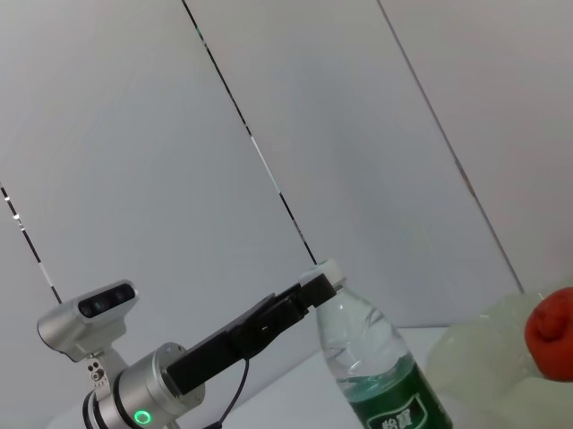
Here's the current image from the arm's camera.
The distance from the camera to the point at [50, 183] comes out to 85 centimeters.
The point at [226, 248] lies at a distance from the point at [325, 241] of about 17 centimeters.
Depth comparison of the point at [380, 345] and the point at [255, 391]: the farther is the point at [255, 391].
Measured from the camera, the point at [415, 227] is 74 centimeters away.
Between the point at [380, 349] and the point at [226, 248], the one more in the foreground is the point at [380, 349].
